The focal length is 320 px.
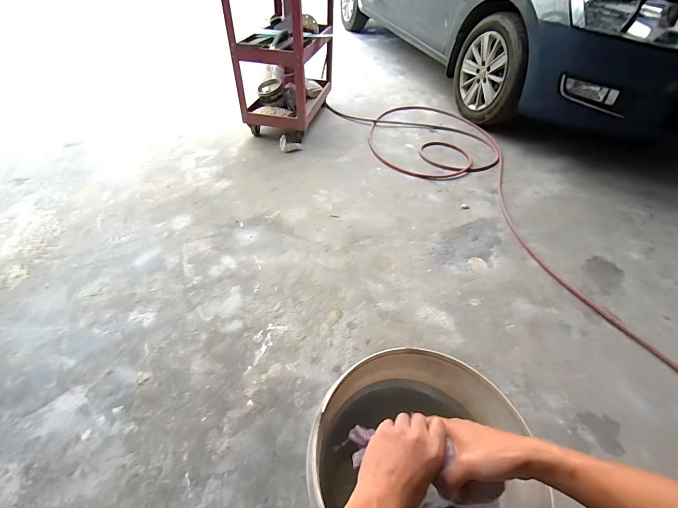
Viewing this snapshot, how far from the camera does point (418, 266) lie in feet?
3.765

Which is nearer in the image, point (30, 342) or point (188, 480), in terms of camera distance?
point (188, 480)

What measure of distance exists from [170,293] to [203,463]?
516 mm

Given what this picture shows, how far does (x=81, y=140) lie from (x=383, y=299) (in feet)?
5.588

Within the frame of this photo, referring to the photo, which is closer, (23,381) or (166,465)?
(166,465)

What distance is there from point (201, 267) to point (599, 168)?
1962 mm

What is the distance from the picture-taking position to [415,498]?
1.134 ft

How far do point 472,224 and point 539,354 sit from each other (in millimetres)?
578

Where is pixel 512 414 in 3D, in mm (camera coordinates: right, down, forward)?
(252, 233, 466)

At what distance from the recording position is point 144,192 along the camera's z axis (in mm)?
1359

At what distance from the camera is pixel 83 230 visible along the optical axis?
1.174 m

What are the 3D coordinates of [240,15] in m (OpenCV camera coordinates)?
(-0.549, -1.334, 1.789)

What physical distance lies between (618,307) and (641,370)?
22.5cm

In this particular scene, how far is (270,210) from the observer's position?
132.3 cm

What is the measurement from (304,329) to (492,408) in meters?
0.565

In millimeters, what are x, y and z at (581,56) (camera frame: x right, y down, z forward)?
(1141, -930, 1504)

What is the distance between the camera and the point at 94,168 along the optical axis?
1496 millimetres

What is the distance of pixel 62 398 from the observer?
770 millimetres

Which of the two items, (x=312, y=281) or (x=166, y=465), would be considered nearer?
(x=166, y=465)

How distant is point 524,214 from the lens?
4.485 feet

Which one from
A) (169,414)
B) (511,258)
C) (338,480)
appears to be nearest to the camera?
(338,480)

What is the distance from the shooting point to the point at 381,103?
7.241 feet

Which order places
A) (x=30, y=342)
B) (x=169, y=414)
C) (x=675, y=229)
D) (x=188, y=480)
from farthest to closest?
(x=675, y=229), (x=30, y=342), (x=169, y=414), (x=188, y=480)
